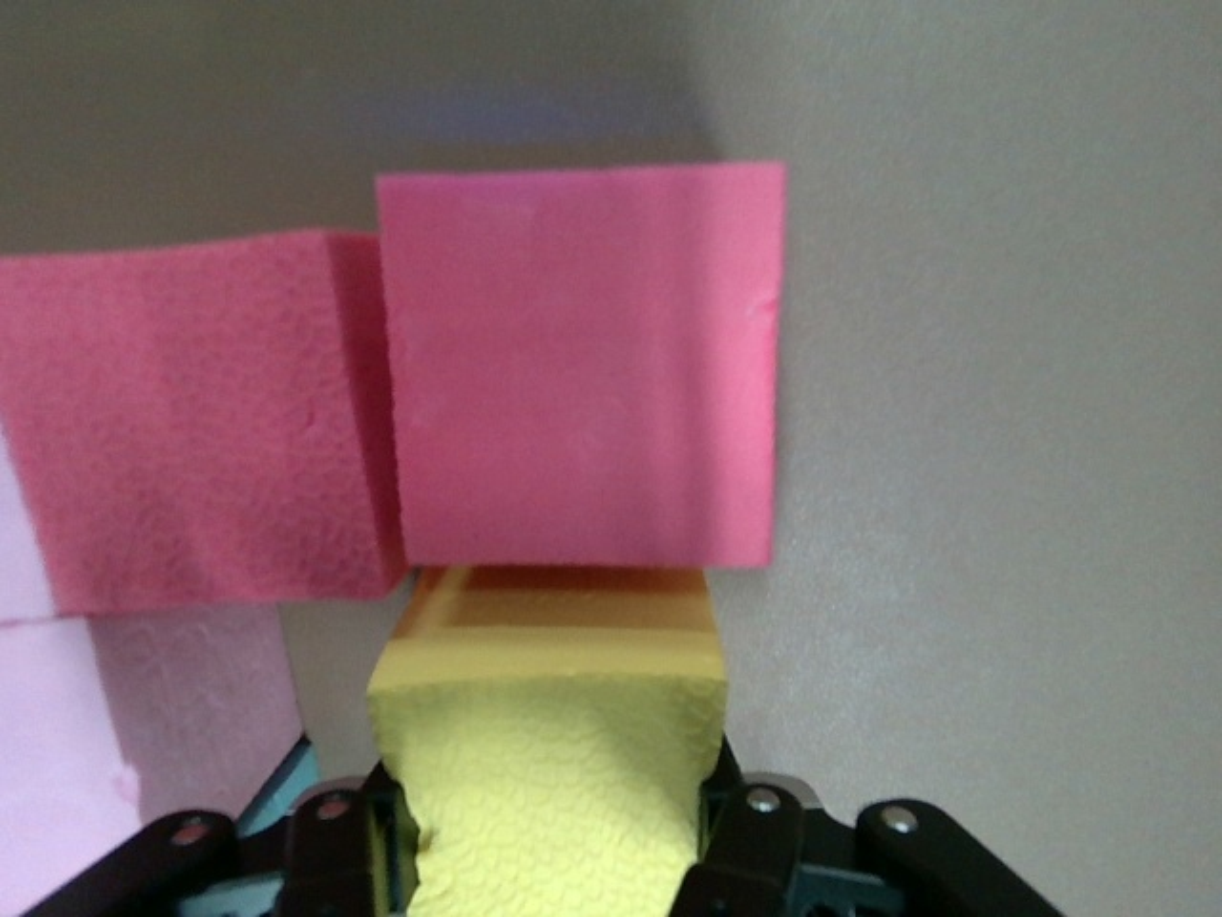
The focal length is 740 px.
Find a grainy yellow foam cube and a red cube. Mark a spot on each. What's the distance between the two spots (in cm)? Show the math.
Grainy yellow foam cube: pixel (556, 767), depth ≈ 11.7 cm
Red cube: pixel (583, 365), depth ≈ 10.9 cm
Difference across the image ≈ 6.3 cm
Depth difference = 11.7 − 10.9 = 0.8 cm
Straight-line distance = √(difference across the image² + depth difference²) = √(6.3² + 0.8²) = 6.4 cm
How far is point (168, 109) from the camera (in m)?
0.163
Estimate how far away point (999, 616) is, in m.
0.175
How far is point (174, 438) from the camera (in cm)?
11.7
